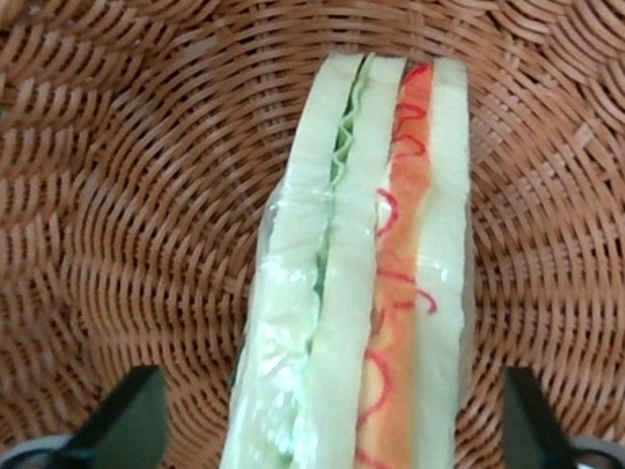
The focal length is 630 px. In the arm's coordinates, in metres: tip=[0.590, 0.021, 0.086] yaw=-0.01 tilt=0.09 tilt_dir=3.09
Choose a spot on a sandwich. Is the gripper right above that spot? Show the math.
Sandwich: at (367, 300)
Where the gripper would land: (338, 381)
Offset right in the image ≈ 0.009 m
Offset up in the image ≈ 0.025 m
Image right, in the arm's axes = (cos(yaw), sin(yaw)) = (cos(-0.01), sin(-0.01)) = (1.000, -0.010)
Image up, in the arm's axes = (-sin(yaw), cos(yaw)) = (0.010, 1.000)
Move = offset right × image right + offset up × image up = 0.009 × (1.000, -0.010) + 0.025 × (0.010, 1.000) = (0.009, 0.025) m
Target = tip + move = (0.590, 0.021) + (0.009, 0.025) = (0.599, 0.046) m
Distance to move = √(0.009² + 0.025²) = 0.027 m
Lined up (within 0.02 m)? 0.027 ≥ 0.02, so no
